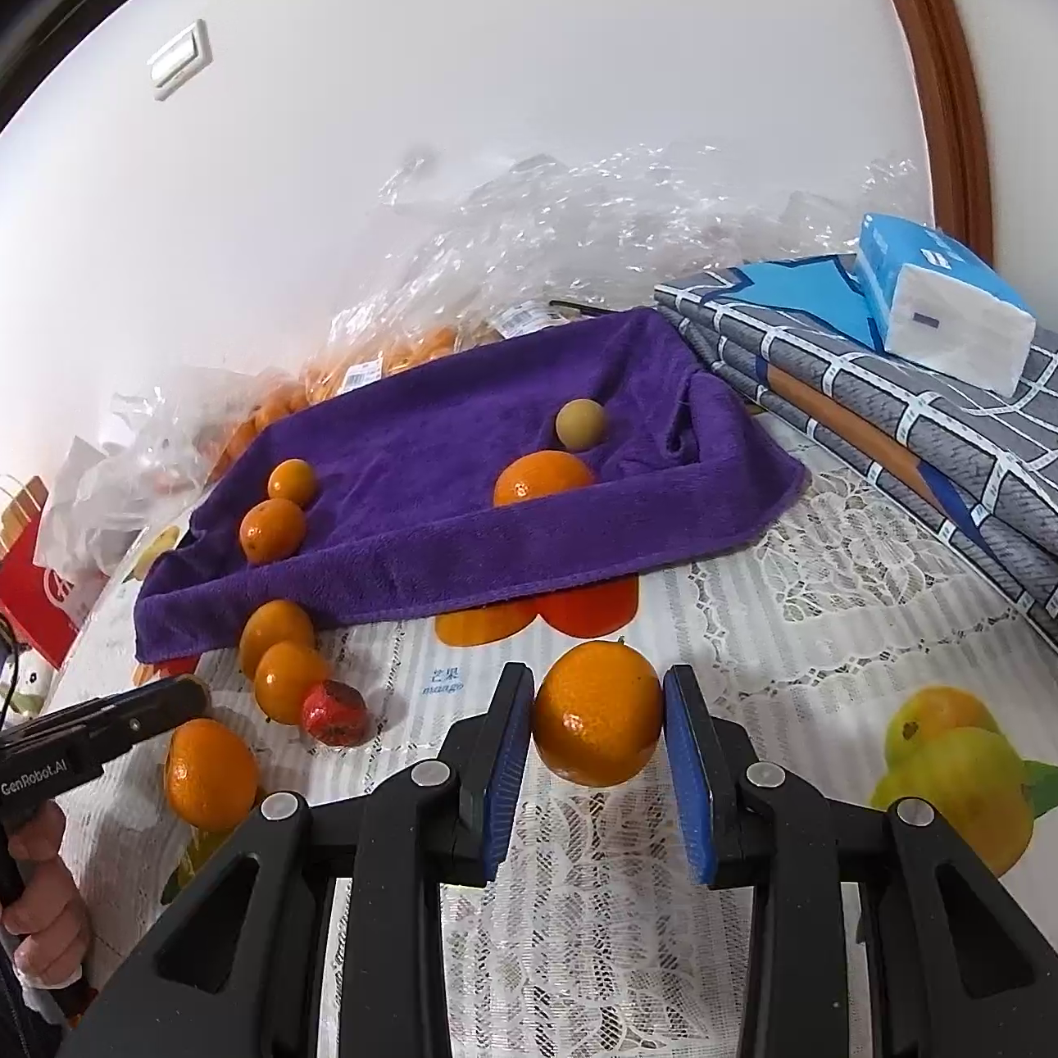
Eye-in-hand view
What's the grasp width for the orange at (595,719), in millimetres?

29 millimetres.

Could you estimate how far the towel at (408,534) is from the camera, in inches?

7.1 inches.

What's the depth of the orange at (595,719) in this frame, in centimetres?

10.3 centimetres.

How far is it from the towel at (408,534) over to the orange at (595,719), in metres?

0.114 metres.

